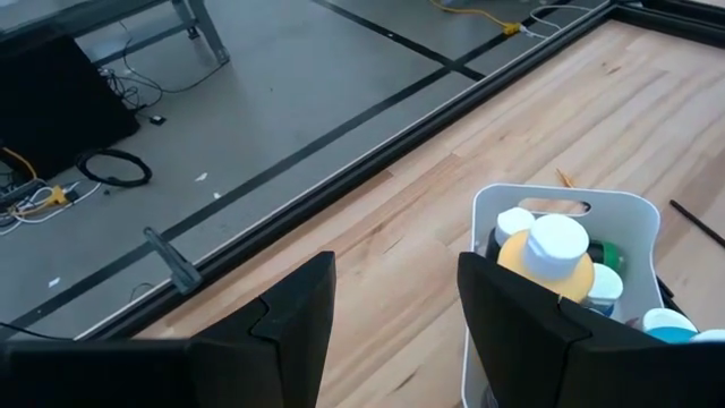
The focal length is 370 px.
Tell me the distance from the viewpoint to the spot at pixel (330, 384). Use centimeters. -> Close to 30.9 cm.
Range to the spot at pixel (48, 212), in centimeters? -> 175.1 cm from the camera.
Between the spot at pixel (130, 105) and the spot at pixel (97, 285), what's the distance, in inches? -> Close to 50.2 in.
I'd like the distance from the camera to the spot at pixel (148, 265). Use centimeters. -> It's about 147.4 cm away.
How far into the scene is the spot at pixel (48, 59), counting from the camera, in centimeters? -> Close to 167.7 cm.
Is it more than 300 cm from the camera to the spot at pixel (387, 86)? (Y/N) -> N
